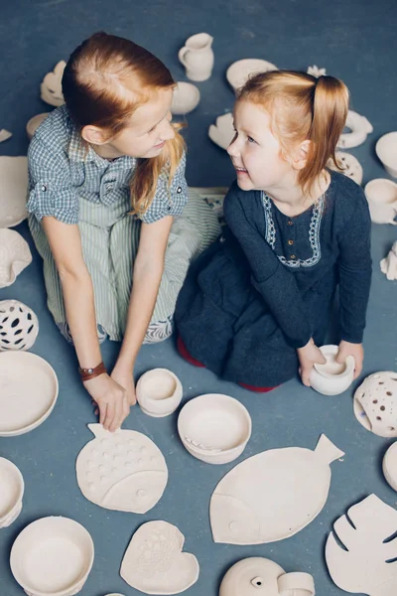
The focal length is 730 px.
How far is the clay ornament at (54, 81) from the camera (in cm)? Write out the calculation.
Edge pixels: (59, 61), (56, 107)
Real size: about 13.8 cm
Size in pixels = sqrt((59 - 56)^2 + (107 - 61)^2) = 46 px
Distance from the camera = focal length * real size / size in pixels = 730 * 13.8 / 46 = 219.0 cm
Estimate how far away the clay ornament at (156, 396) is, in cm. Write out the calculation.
Edge pixels: (159, 368), (159, 418)
Real size: about 11.0 cm
Size in pixels = 418 - 368 = 50 px
Distance from the camera = focal length * real size / size in pixels = 730 * 11.0 / 50 = 160.6 cm
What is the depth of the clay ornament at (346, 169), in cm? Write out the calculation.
Edge pixels: (329, 159), (362, 178)
Real size: about 10.6 cm
Size in pixels = sqrt((362 - 329)^2 + (178 - 159)^2) = 38 px
Distance from the camera = focal length * real size / size in pixels = 730 * 10.6 / 38 = 203.6 cm
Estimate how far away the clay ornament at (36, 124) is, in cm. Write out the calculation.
Edge pixels: (49, 112), (29, 139)
Real size: about 9.4 cm
Size in pixels = sqrt((49 - 29)^2 + (139 - 112)^2) = 34 px
Distance from the camera = focal length * real size / size in pixels = 730 * 9.4 / 34 = 201.8 cm
